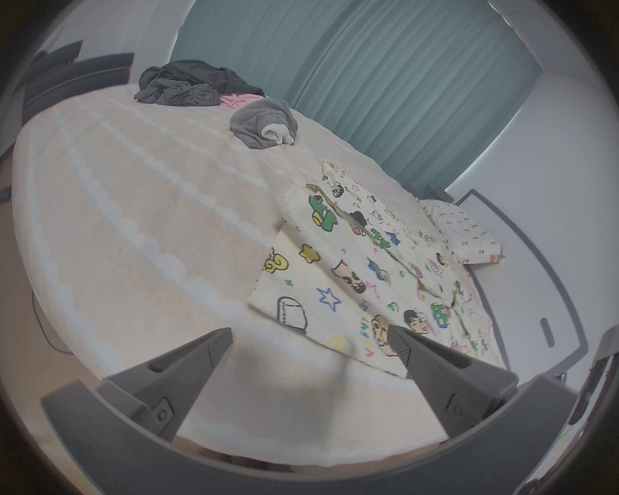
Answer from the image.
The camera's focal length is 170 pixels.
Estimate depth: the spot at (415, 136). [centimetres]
Close to 116.7 cm.

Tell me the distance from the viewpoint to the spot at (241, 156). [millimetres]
Somewhere near 242 mm.

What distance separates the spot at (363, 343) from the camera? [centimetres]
14.0 cm or so.

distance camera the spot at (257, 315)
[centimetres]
I'd say 11.4 cm.

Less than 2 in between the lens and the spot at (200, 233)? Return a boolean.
False

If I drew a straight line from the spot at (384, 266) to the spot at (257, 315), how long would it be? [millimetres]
About 190 mm apart.

